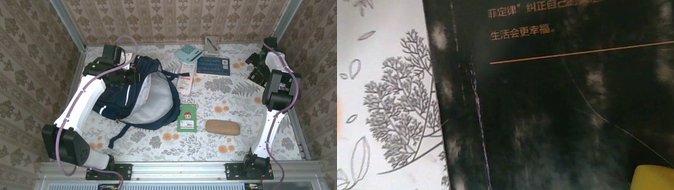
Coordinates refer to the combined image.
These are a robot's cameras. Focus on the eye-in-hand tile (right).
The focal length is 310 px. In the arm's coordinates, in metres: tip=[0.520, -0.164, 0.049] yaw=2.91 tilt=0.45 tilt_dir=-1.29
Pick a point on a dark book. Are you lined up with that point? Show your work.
Dark book: at (575, 72)
Spot straight below the gripper: (487, 164)
Error right in the picture ≈ 0.030 m
Error up in the picture ≈ 0.032 m
Picture right, in the arm's axes = (cos(yaw), sin(yaw)) = (cos(2.91), sin(2.91)) = (-0.973, 0.230)
Picture up, in the arm's axes = (-sin(yaw), cos(yaw)) = (-0.230, -0.973)
Move = error right * picture right + error up * picture up = 0.030 * (-0.973, 0.230) + 0.032 * (-0.230, -0.973) = (-0.037, -0.024) m
New position = tip + move = (0.520, -0.164) + (-0.037, -0.024) = (0.483, -0.188) m
Length of the move = sqrt((-0.037)^2 + (-0.024)^2) = 0.044 m
Lined up (within 0.02 m)? 0.044 >= 0.02, so no
